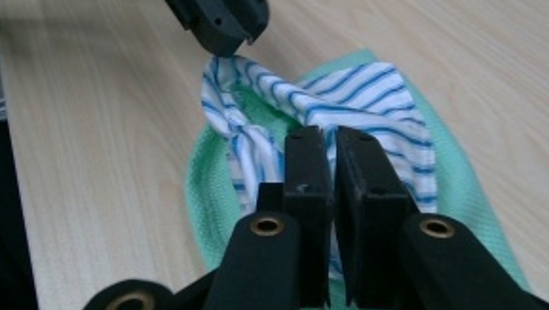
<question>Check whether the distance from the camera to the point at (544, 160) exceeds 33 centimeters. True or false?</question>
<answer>false</answer>
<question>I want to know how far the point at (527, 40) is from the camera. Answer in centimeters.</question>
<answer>roughly 27.6 centimeters</answer>
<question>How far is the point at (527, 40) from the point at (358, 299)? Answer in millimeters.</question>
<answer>roughly 277 millimeters</answer>
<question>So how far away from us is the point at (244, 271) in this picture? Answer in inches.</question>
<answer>roughly 2.3 inches</answer>
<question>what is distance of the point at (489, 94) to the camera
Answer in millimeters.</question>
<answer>roughly 247 millimeters</answer>
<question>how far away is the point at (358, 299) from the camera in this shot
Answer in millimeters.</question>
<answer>roughly 77 millimeters</answer>
